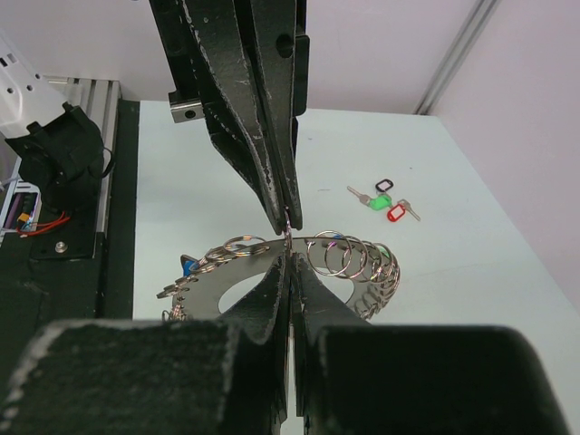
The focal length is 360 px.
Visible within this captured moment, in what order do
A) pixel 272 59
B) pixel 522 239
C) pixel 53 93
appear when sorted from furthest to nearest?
pixel 522 239 → pixel 53 93 → pixel 272 59

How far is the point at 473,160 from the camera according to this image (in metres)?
0.804

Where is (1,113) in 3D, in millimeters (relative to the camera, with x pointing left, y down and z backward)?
(307, -111, -367)

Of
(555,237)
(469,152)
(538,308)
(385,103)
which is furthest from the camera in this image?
(385,103)

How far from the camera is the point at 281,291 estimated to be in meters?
0.101

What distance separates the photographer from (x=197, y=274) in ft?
0.615

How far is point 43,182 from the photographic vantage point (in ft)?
1.388

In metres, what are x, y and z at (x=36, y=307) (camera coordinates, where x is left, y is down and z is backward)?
(0.300, 0.102, -0.409)

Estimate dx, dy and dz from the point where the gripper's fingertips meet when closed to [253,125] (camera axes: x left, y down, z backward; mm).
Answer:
(17, -59, -11)

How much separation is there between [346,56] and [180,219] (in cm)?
52.4

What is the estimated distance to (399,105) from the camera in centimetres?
92.5

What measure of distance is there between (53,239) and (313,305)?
493mm

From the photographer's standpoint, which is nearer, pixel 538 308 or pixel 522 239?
pixel 538 308

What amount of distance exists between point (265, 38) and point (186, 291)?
0.442ft

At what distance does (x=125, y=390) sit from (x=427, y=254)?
2.057 ft

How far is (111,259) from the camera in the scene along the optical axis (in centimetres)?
47.4

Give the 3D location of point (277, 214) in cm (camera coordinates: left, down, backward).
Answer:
(0.8, -0.3, -17.0)

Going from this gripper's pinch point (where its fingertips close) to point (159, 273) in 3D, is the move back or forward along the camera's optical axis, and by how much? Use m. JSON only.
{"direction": "forward", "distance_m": 0.325}

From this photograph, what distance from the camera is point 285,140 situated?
0.539 ft

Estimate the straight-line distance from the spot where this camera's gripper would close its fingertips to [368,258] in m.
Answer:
0.075

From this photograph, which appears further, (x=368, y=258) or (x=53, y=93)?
(x=53, y=93)

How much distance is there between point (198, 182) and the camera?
593mm

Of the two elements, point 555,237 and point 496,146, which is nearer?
point 555,237

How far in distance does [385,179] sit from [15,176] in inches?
24.29

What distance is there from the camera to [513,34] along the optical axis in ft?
2.271

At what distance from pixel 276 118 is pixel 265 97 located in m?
0.010

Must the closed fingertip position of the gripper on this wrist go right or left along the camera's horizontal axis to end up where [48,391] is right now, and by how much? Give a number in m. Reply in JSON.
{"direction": "left", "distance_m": 0.020}
